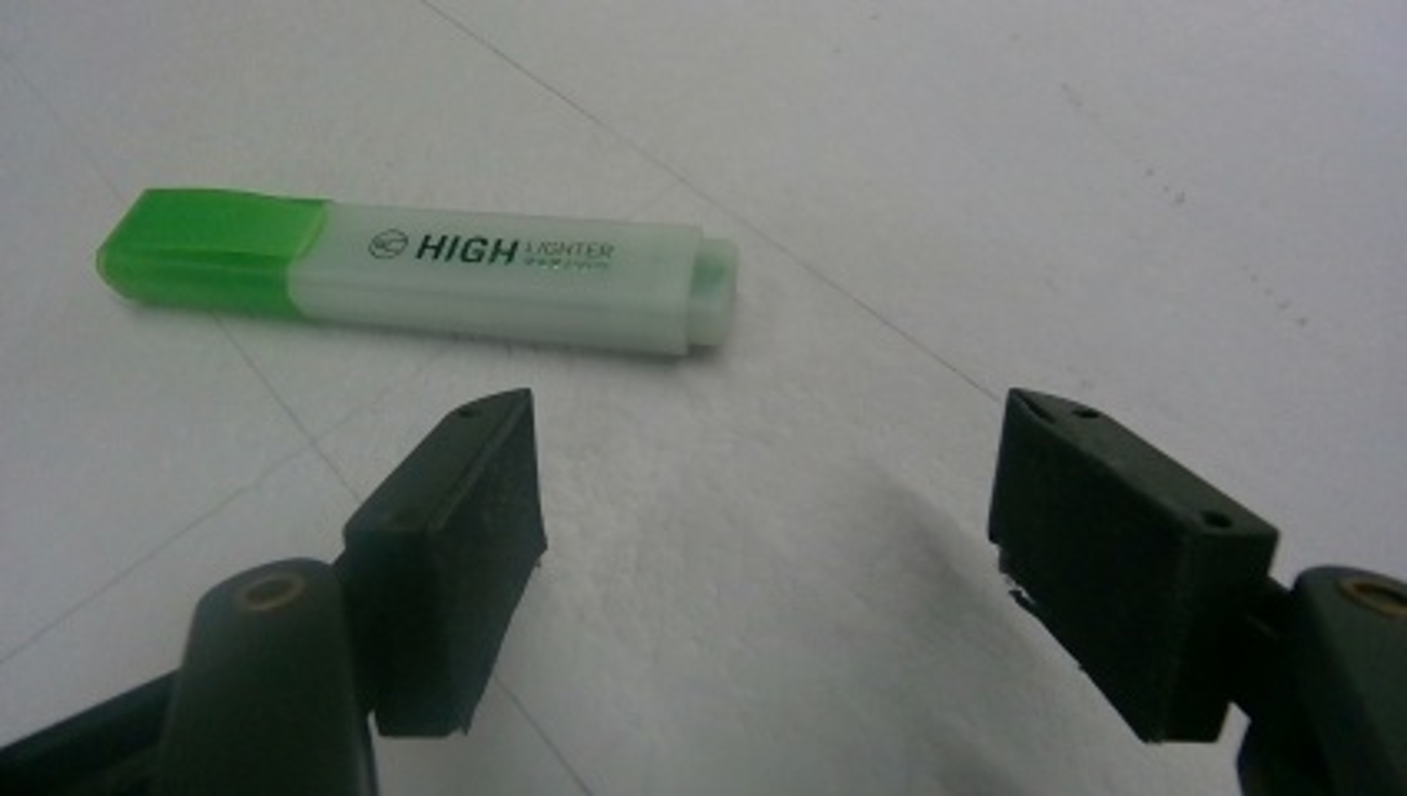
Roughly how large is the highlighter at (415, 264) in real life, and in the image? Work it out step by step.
Actual span: about 12.1 cm
Edge pixels: (109, 234), (730, 295)
Span in pixels = sqrt((730 - 109)^2 + (295 - 234)^2) = 624 px
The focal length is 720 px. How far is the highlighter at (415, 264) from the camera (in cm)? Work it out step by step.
Depth = focal length * actual span / span in pixels = 720 * 12.1 / 624 = 14.0 cm
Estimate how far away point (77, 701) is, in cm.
11.0
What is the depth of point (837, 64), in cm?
18.6
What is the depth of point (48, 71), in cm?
19.0
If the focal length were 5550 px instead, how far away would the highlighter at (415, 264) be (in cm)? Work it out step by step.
Depth = focal length * actual span / span in pixels = 5550 * 12.1 / 624 = 107.6 cm
